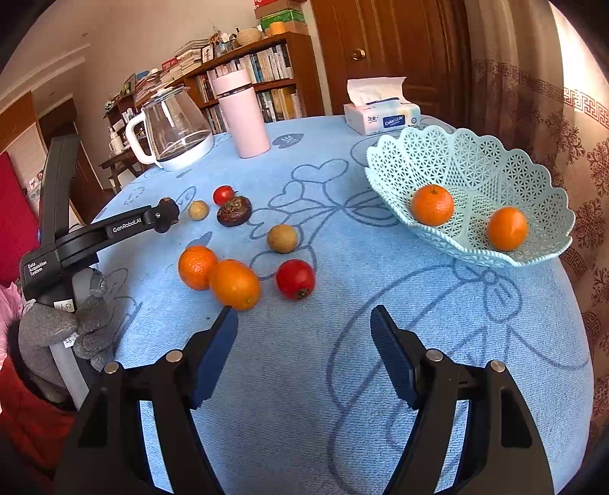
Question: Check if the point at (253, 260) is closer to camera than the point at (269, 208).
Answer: Yes.

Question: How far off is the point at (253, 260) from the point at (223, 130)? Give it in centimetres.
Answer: 152.2

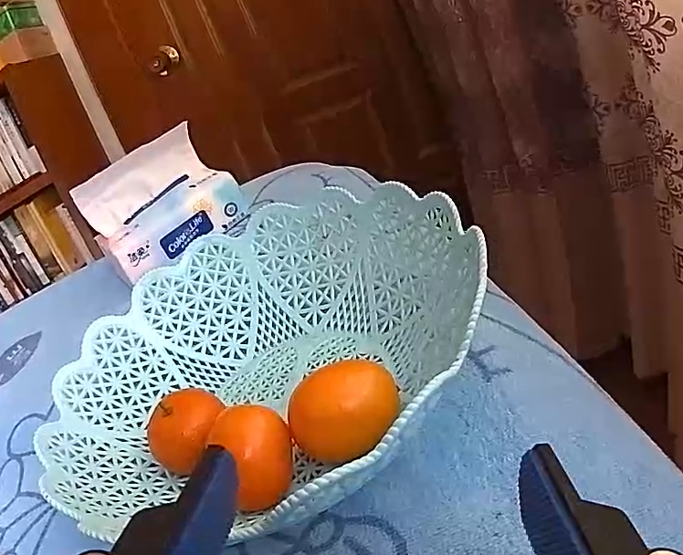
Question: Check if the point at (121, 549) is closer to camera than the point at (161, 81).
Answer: Yes.

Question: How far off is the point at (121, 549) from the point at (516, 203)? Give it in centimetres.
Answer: 94.4

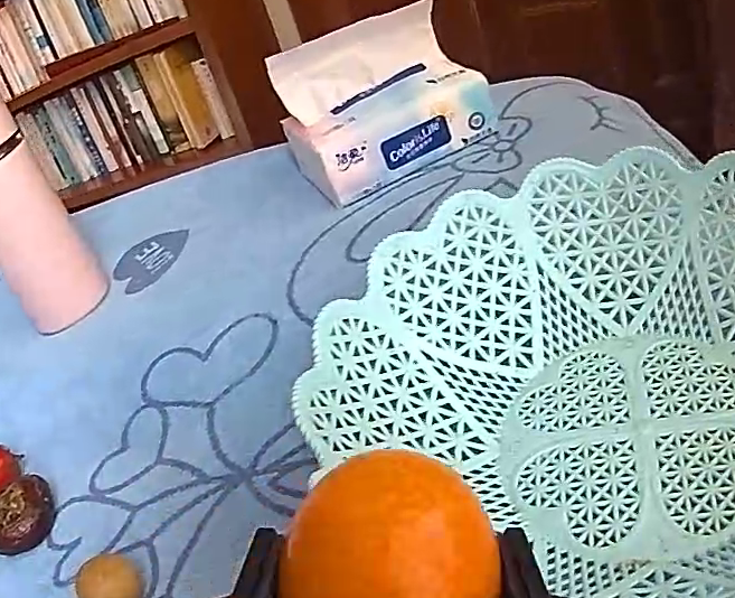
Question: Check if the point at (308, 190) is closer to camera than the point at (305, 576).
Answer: No.

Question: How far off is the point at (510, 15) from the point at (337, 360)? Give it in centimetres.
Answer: 114.1

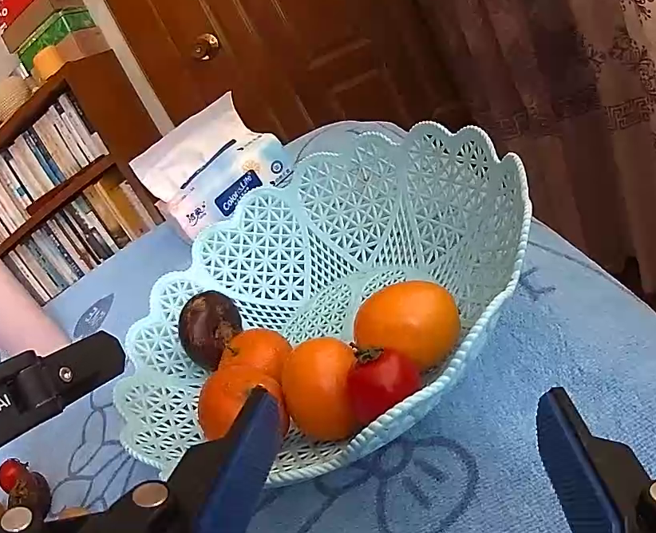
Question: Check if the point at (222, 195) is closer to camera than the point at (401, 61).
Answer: Yes.

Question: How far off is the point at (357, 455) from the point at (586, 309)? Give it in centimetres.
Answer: 11.6

